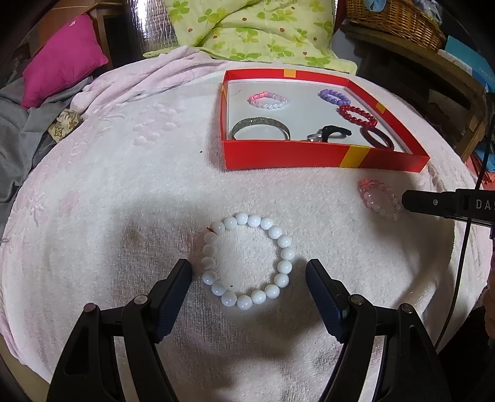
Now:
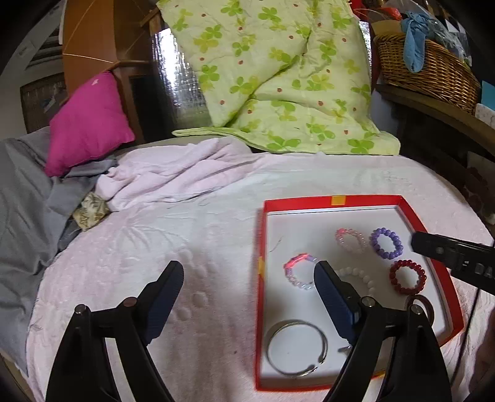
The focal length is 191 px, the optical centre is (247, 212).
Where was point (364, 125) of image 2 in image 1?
[323, 52]
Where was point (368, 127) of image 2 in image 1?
[327, 54]
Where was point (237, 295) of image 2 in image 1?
[203, 117]
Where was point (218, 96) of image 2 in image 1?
[187, 25]
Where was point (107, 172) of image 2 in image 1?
[81, 90]
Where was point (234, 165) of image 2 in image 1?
[201, 64]
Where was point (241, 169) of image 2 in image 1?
[207, 69]
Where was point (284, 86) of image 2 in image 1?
[249, 16]
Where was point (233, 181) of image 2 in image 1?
[198, 76]
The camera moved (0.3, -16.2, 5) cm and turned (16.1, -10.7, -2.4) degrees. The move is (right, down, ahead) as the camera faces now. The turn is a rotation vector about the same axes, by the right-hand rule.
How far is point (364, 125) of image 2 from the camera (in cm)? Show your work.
In image 1: (323, 52)
Lens distortion: too large to triangulate
Depth ≈ 61.9 cm
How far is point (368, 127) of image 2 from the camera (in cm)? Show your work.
In image 1: (327, 54)
Lens distortion: too large to triangulate
Depth ≈ 61.5 cm
